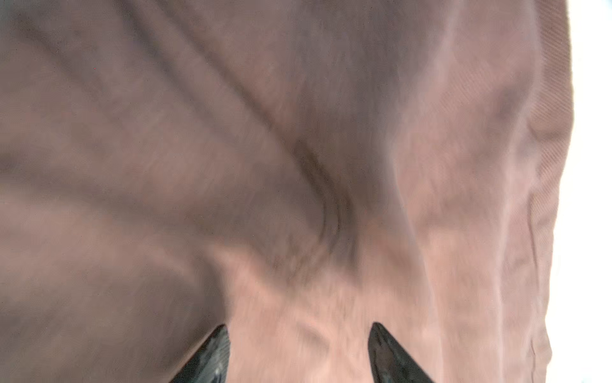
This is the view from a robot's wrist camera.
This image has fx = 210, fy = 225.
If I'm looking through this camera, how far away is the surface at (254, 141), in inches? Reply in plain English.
From the lens, the surface at (254, 141) is about 3.6 in away.
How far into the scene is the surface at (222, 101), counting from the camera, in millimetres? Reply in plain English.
Along the camera's viewing axis, the surface at (222, 101) is 84 mm out.
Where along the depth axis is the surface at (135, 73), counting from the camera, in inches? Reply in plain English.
The camera sees the surface at (135, 73) at a depth of 2.9 in.
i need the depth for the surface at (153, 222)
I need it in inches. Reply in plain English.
Along the camera's viewing axis, the surface at (153, 222) is 3.4 in out.
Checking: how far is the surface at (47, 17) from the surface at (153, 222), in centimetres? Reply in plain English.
The direct distance between the surface at (47, 17) and the surface at (153, 222) works out to 6.4 cm.
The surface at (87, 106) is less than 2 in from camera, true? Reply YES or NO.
NO
